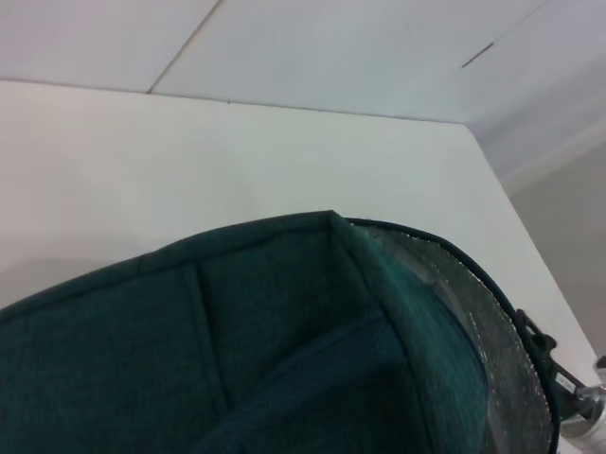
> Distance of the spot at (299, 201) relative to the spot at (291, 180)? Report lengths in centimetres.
2.4 cm
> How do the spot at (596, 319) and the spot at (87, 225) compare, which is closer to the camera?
the spot at (87, 225)
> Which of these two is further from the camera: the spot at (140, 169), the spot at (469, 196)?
the spot at (469, 196)
